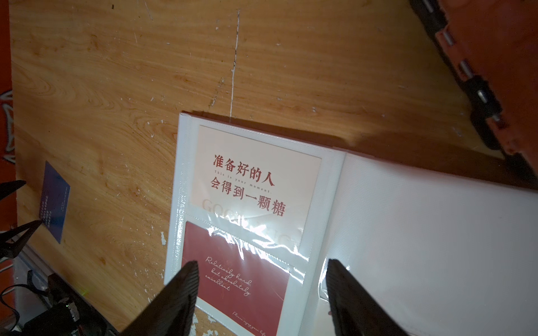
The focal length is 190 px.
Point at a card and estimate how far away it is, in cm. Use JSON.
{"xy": [243, 284], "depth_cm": 22.4}
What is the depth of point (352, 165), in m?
0.162
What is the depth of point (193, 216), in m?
0.247
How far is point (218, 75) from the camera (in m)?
0.221
